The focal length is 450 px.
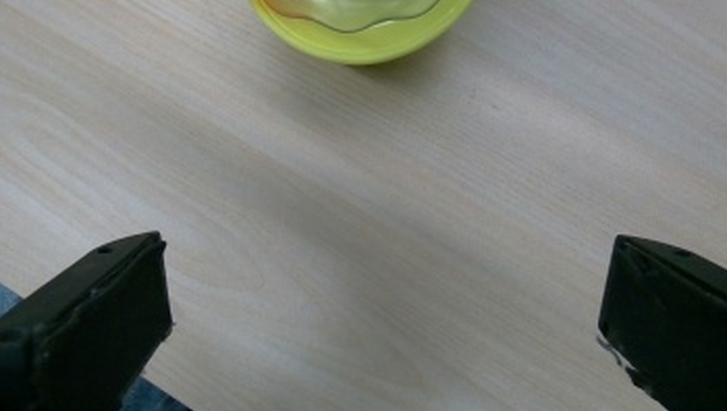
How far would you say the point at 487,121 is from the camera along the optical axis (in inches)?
7.23

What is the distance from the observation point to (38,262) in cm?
18.9

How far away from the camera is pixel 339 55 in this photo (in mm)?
155

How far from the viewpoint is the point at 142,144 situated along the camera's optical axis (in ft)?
0.621

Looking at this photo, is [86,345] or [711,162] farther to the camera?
[711,162]

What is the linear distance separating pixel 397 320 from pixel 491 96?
0.098 metres

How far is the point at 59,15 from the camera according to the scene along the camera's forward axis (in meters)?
0.193

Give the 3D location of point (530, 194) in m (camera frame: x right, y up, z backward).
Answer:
(0.066, 0.004, -0.182)

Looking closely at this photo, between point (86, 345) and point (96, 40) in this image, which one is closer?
point (86, 345)

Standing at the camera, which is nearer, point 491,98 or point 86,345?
point 86,345

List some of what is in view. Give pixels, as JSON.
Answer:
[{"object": "toy", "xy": [368, 11]}]

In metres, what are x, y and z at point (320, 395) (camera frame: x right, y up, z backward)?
(-0.018, -0.078, -0.182)

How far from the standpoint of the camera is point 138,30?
0.628 feet

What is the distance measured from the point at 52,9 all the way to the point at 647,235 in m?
0.265

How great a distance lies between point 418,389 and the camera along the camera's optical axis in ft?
0.593

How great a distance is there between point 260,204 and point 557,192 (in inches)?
4.70

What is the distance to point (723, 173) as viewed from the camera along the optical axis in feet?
0.586
